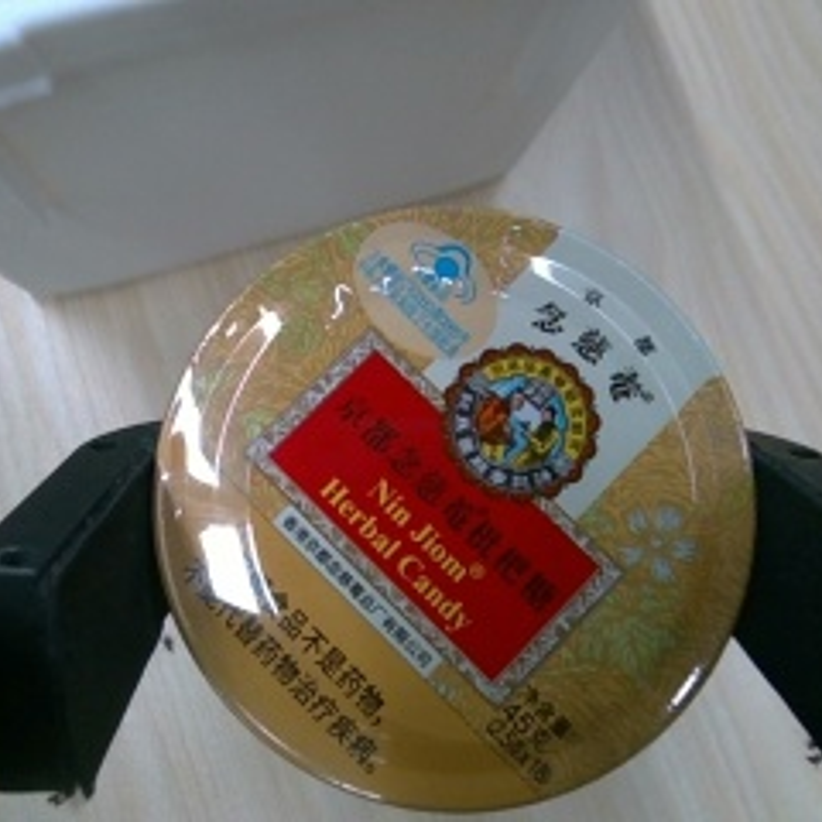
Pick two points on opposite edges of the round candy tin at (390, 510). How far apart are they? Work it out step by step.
True size ≈ 6.4 cm
Edges: (159, 510), (751, 510)
Size in the image = 751 - 159 = 592 px
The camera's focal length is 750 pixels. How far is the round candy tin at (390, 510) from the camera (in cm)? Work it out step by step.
Distance from the camera = focal length · true size / size in the image = 750 · 6.4 / 592 = 8.1 cm
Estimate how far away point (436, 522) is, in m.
0.078
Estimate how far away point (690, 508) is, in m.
0.080
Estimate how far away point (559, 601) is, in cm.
7.8
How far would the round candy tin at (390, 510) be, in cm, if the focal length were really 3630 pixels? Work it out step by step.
Distance from the camera = focal length · true size / size in the image = 3630 · 6.4 / 592 = 39.2 cm
